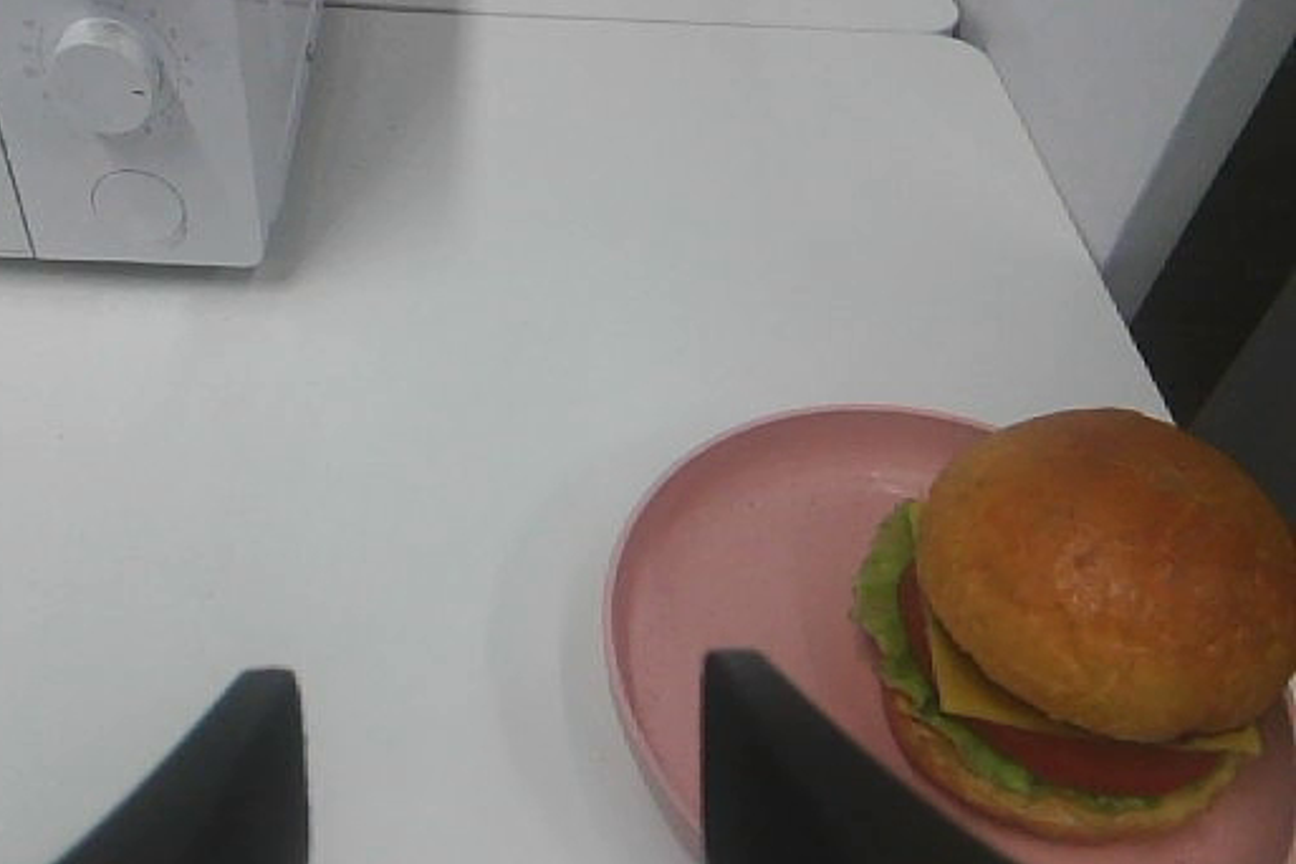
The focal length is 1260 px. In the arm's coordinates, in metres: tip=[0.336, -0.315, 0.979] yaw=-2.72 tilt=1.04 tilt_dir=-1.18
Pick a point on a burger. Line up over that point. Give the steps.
Burger: pixel (1085, 612)
Where the gripper would land: below the image
Error right in the image: about 0.163 m
Error up in the image: about 0.109 m
Image right, in the arm's axes = (cos(yaw), sin(yaw)) = (cos(-2.72), sin(-2.72)) = (-0.912, -0.409)
Image up, in the arm's axes = (-sin(yaw), cos(yaw)) = (0.409, -0.912)
Move = error right * image right + error up * image up = 0.163 * (-0.912, -0.409) + 0.109 * (0.409, -0.912) = (-0.104, -0.166) m
Target = tip + move = (0.336, -0.315) + (-0.104, -0.166) = (0.232, -0.481) m
Distance to move = sqrt((-0.104)^2 + (-0.166)^2) = 0.196 m
Lined up to begin with (within 0.02 m)? 0.196 >= 0.02, so no
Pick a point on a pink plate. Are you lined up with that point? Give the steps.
Pink plate: pixel (741, 552)
Where the gripper would land: below the image
Error right in the image: about 0.107 m
Error up in the image: about 0.182 m
Image right, in the arm's axes = (cos(yaw), sin(yaw)) = (cos(-2.72), sin(-2.72)) = (-0.912, -0.409)
Image up, in the arm's axes = (-sin(yaw), cos(yaw)) = (0.409, -0.912)
Move = error right * image right + error up * image up = 0.107 * (-0.912, -0.409) + 0.182 * (0.409, -0.912) = (-0.023, -0.210) m
Target = tip + move = (0.336, -0.315) + (-0.023, -0.210) = (0.313, -0.525) m
Distance to move = sqrt((-0.023)^2 + (-0.210)^2) = 0.211 m
Lined up (within 0.02 m)? 0.211 >= 0.02, so no
